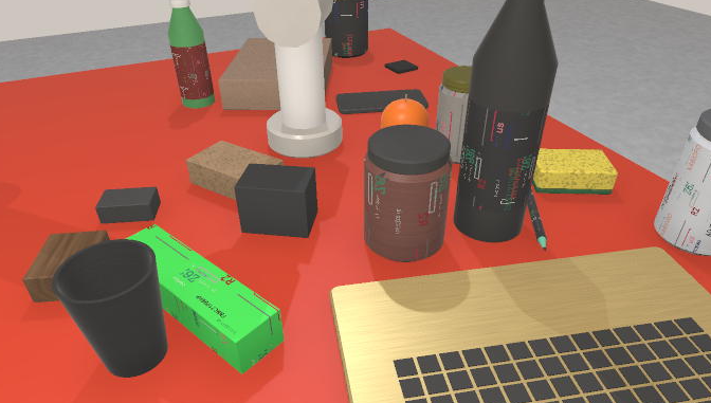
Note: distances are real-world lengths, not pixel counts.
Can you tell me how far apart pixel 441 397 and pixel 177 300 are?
233 millimetres

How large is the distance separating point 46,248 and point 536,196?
542 mm

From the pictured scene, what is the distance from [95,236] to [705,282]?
0.601 meters

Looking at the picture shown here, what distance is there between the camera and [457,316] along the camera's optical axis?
44.9 cm

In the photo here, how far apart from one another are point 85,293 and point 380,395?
0.245m

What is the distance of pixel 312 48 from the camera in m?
0.656

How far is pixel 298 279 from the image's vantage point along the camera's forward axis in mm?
508

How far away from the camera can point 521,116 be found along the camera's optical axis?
47.3 cm

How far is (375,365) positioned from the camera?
40.6 centimetres

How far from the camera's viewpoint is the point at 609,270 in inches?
19.60

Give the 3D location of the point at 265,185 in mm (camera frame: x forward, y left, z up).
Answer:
(540, 95, 16)

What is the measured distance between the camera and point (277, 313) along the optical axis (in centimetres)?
42.1

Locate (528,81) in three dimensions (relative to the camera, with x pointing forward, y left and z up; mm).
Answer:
(455, -151, 104)

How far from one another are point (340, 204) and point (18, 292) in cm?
34.3

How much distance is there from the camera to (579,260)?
1.673 ft

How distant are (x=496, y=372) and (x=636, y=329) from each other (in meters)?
0.135

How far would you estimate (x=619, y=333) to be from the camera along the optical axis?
16.93 inches

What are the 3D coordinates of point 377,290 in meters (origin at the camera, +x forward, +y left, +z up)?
(0.477, -0.020, -0.083)
